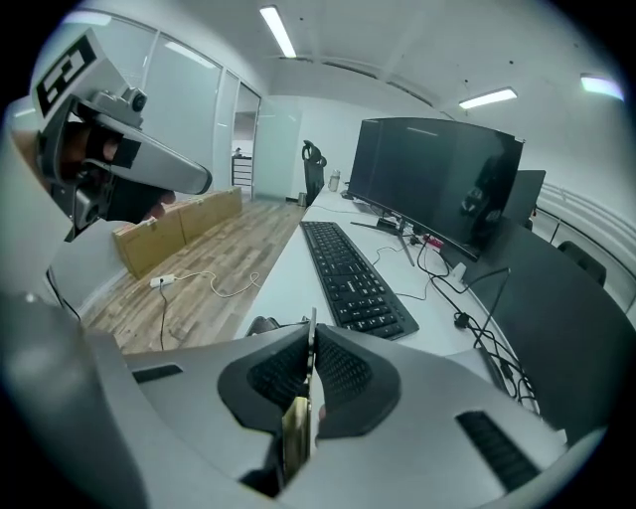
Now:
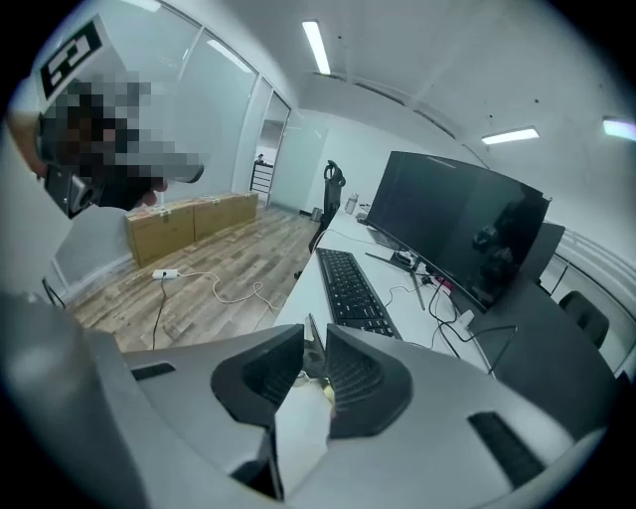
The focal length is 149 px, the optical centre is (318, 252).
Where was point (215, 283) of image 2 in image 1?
[212, 280]
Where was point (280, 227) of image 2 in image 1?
[268, 216]
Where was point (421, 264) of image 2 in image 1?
[408, 225]
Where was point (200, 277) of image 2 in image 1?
[196, 277]
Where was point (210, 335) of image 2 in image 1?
[215, 330]
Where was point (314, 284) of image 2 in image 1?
[299, 252]
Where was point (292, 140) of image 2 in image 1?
[267, 128]
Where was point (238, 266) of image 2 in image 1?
[233, 260]
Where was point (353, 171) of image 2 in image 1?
[332, 149]
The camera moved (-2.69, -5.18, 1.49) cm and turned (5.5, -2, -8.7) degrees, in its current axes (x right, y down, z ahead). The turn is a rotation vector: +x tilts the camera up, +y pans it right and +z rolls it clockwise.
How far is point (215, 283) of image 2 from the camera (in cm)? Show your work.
Same point in image 1: (212, 280)
Lens distortion: too large to triangulate
Depth ≈ 113.8 cm
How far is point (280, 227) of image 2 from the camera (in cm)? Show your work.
Same point in image 1: (268, 216)
Lens distortion: small
With the camera's turn undone = (268, 216) rotated by (-5.5, 2, 8.7) degrees = (279, 225)
Disparity in y = 225 − 227 = -2 px, too small to triangulate
Depth ≈ 265.3 cm
